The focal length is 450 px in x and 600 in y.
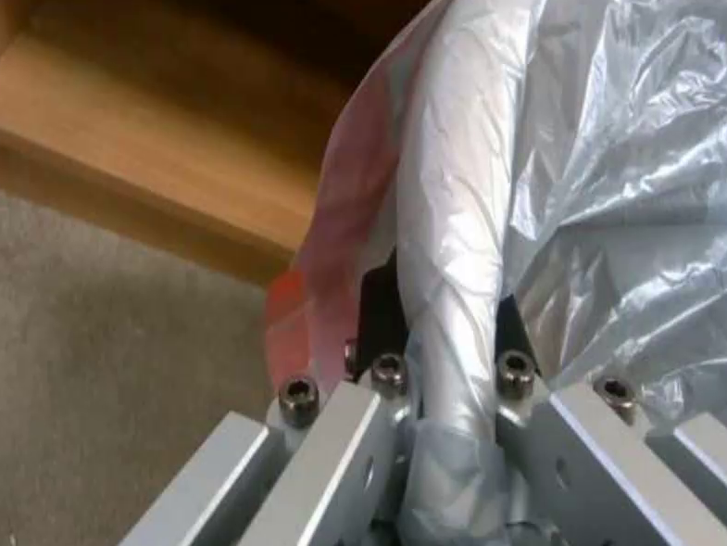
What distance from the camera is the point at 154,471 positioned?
0.33 metres

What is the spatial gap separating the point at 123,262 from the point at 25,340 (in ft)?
0.26

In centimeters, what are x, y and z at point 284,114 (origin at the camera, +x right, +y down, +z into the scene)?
(-7.6, -11.6, 44.0)

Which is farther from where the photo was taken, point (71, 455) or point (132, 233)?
point (132, 233)

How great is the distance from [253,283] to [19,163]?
0.19 metres

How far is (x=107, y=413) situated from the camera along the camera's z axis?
1.094ft

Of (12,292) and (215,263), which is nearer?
(12,292)

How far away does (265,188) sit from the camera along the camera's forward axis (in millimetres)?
392

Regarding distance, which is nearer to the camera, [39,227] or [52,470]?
[52,470]

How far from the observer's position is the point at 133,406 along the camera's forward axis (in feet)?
1.12

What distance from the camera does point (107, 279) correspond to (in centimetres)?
37.2

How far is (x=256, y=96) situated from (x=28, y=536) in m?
0.30

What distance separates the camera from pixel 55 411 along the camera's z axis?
0.32 meters

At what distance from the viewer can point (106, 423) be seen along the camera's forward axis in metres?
0.33

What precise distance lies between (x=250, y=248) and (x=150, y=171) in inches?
3.55

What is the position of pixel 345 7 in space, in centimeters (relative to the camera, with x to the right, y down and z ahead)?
(-2.1, -24.5, 54.9)

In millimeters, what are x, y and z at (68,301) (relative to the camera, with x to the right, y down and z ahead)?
(-223, 16, 353)

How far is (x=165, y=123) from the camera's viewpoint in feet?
1.23

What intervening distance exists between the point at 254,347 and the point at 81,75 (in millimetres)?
212

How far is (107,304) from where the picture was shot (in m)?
0.36
